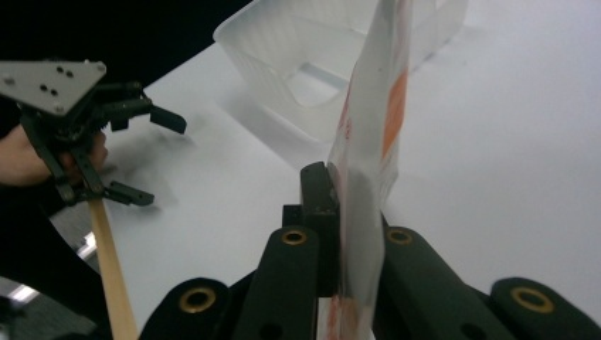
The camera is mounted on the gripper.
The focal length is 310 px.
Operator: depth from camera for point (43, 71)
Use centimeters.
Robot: 26.0 cm.
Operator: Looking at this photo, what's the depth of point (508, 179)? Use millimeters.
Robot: 217 mm.
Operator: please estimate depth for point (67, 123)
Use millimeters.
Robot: 275 mm.
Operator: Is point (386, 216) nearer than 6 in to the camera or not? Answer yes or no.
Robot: No.
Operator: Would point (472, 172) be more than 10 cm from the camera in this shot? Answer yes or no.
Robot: Yes.
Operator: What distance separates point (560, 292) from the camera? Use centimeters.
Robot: 17.1 cm.
